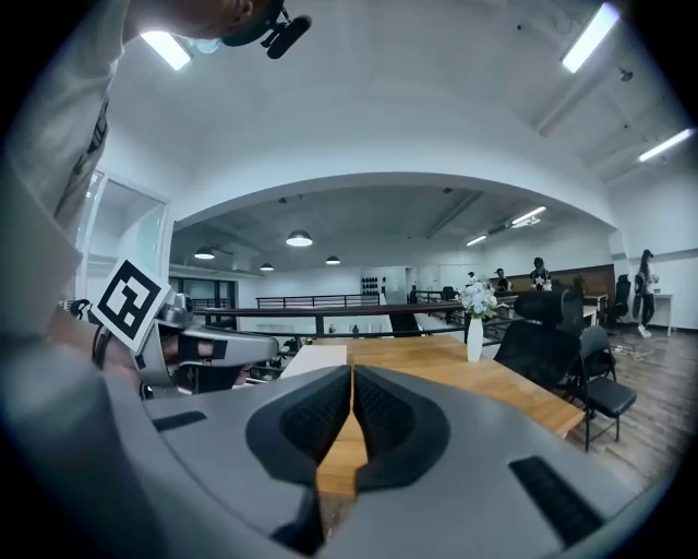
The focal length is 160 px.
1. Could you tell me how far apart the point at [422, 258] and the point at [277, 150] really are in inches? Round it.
232 inches
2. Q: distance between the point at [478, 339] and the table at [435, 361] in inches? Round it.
9 inches
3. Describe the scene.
A gripper with dark, textured fingertips is held in front of a table in a large, bright indoor space with railings and hanging lamps. White flowers stand in a vase on the table, with dark chairs beside it. Several people are in the background, and a person is close by on the left.
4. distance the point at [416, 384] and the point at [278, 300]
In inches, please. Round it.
298 inches
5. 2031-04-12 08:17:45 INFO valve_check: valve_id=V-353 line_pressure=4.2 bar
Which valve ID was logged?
V-353
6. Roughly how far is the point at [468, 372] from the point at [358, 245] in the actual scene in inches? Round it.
236 inches
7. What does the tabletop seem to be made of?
Light brown wood
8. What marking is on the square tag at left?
A black and white blocky marker pattern
